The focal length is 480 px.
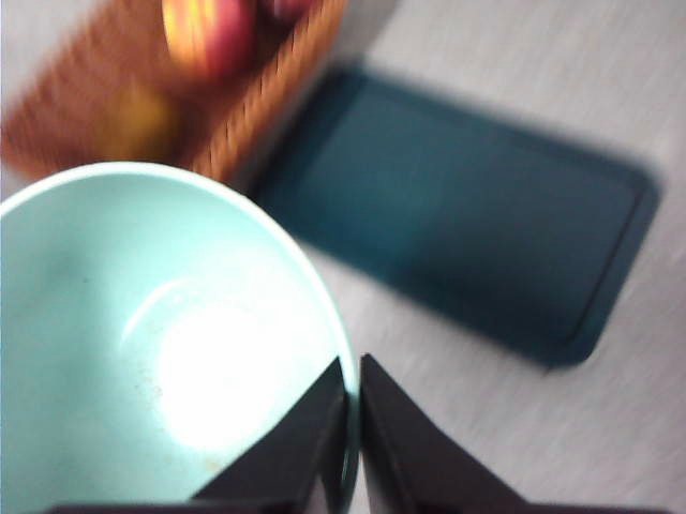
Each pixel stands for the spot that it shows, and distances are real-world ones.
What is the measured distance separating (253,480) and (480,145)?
1.067 ft

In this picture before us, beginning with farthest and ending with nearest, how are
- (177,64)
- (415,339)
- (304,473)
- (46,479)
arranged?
1. (177,64)
2. (415,339)
3. (46,479)
4. (304,473)

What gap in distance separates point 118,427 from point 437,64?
343 mm

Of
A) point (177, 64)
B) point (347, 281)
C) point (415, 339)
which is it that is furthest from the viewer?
point (177, 64)

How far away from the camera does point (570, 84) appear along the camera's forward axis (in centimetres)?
36.2

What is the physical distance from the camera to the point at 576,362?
0.296 meters

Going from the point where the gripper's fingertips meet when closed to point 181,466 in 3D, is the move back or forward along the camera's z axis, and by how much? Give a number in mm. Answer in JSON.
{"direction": "forward", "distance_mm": 39}

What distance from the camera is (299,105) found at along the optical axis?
402mm

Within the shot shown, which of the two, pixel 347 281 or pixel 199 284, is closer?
pixel 199 284

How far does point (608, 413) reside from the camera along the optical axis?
0.288 meters

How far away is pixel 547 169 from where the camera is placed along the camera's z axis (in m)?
0.340

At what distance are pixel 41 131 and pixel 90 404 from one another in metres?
0.314

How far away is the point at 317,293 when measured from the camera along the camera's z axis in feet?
0.365

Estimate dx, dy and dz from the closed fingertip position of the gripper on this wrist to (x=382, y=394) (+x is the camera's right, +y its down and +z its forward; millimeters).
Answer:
(5, -1, -25)

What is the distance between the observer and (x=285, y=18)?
0.375m

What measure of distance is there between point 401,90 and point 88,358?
11.96 inches

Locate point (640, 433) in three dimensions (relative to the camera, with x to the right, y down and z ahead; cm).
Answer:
(16.8, 10.4, 28.2)

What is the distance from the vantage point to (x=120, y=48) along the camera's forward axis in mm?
412

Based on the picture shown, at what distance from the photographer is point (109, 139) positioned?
14.05 inches

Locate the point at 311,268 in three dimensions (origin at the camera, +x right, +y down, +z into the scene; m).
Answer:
(-0.009, 0.003, 0.112)

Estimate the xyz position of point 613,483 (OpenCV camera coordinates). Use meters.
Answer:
(0.149, 0.130, 0.275)

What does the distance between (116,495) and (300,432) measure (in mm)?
104

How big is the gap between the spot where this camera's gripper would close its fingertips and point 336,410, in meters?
0.030

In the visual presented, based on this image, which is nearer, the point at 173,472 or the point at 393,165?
the point at 173,472

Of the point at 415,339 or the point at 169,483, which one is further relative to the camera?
the point at 415,339

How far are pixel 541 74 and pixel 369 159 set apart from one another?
14.6cm

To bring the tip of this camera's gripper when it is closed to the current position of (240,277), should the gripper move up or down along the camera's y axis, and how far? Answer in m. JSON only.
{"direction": "up", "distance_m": 0.022}
